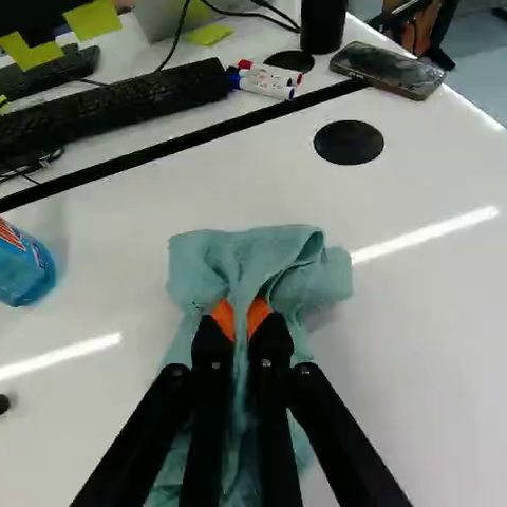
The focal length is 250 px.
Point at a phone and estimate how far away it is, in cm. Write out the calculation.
Location: (388, 69)
Endpoints: (337, 52), (437, 86)
Size in the image = sqrt((437 - 337)**2 + (86 - 52)**2) = 106 px
Physical size ~ 16.4 cm
Distance = focal length * physical size / size in the image = 250 * 16.4 / 106 = 38.7 cm
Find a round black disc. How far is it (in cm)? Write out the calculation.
Location: (348, 143)
Endpoints: (313, 143), (383, 143)
Size in the image = 383 - 313 = 70 px
Physical size ~ 9.1 cm
Distance = focal length * physical size / size in the image = 250 * 9.1 / 70 = 32.5 cm
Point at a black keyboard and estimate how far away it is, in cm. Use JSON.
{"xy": [114, 111], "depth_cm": 39.9}
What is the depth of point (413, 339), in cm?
21.9
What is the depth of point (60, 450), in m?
0.214
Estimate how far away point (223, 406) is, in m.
0.107
